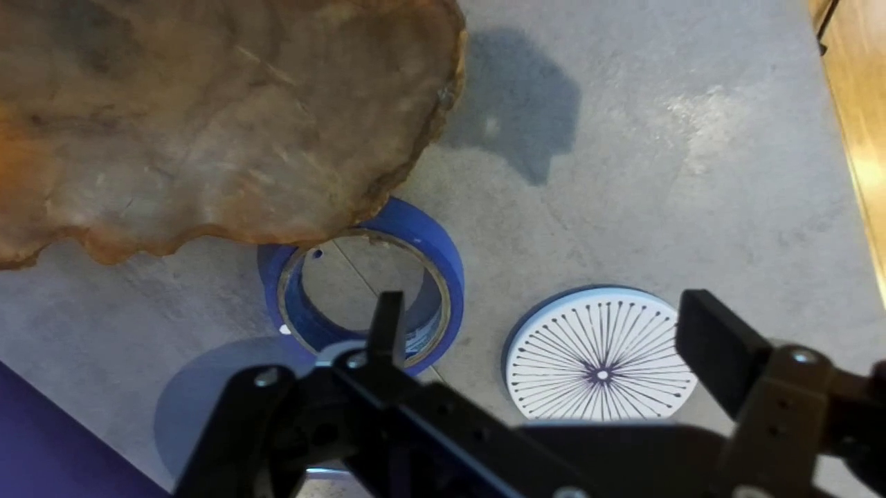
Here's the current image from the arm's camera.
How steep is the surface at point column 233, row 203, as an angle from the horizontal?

39°

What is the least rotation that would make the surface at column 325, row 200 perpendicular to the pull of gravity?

36°

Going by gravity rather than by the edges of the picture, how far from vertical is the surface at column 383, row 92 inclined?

56°

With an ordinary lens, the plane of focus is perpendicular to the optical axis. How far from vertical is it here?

62°

